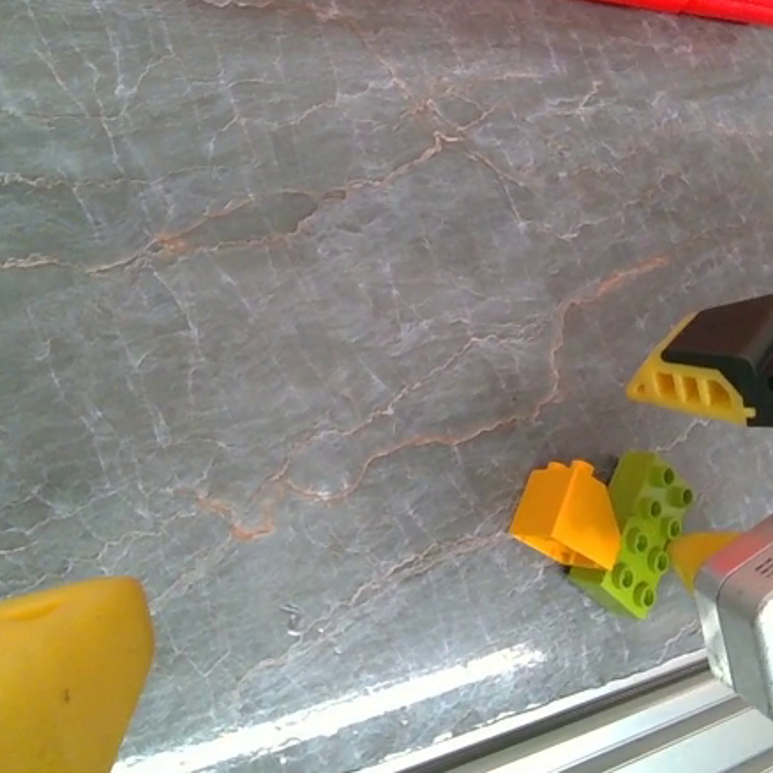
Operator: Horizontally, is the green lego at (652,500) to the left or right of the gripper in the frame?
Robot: right
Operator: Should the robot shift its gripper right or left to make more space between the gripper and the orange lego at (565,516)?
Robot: left
